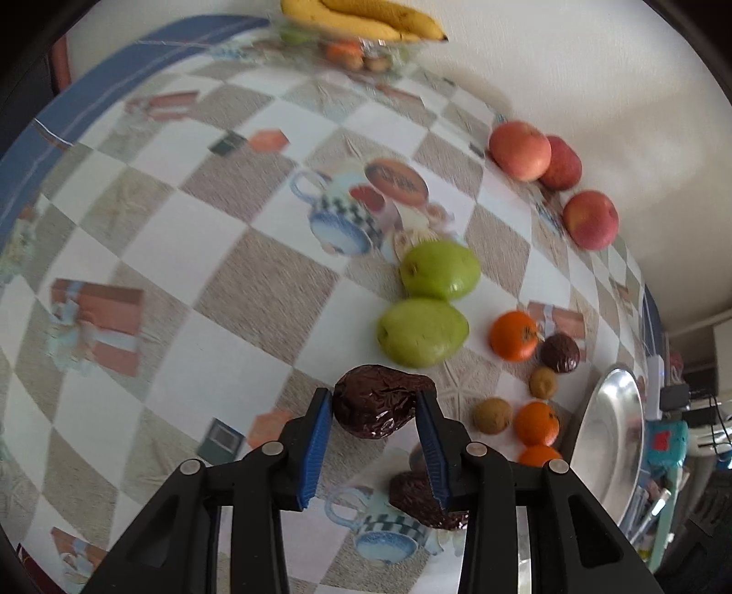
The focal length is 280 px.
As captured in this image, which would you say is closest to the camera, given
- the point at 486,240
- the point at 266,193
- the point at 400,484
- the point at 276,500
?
the point at 276,500

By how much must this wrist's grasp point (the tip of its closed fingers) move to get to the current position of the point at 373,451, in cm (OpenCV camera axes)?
(0.2, 3.6, 1.2)

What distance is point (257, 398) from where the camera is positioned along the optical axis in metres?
0.13

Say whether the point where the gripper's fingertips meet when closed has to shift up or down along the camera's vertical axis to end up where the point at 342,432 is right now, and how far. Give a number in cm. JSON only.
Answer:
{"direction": "down", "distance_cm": 2.4}

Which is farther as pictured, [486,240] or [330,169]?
[486,240]

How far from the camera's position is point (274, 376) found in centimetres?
13.5

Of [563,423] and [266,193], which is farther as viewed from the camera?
[563,423]

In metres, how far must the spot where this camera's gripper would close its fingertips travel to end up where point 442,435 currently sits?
0.05

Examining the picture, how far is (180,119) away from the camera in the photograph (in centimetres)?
14.3

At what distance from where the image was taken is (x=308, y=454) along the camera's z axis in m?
0.07

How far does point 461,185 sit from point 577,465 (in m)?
0.29

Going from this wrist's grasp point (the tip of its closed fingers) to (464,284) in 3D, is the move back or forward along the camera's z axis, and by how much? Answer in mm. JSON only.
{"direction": "forward", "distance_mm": 21}

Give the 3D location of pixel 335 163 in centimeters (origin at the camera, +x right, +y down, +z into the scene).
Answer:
(-2.5, -11.3, 17.7)

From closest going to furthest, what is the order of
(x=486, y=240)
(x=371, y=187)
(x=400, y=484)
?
(x=400, y=484)
(x=371, y=187)
(x=486, y=240)

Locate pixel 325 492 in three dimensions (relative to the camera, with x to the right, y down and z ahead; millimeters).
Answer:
(-24, 90, 127)

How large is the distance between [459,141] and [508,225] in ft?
0.34

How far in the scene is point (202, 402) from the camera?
119 millimetres

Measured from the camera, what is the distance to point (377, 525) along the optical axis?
5.13 inches

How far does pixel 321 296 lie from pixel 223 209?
8.4 cm

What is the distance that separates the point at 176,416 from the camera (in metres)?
0.11

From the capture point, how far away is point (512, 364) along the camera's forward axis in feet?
0.62

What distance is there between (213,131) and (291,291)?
14.7 cm

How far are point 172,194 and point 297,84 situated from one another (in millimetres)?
160

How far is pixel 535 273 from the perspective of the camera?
8.44 inches

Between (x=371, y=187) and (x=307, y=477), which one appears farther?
(x=371, y=187)

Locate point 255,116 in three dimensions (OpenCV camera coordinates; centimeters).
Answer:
(-9.1, -16.3, 16.5)

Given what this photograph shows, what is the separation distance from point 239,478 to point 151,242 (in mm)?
146
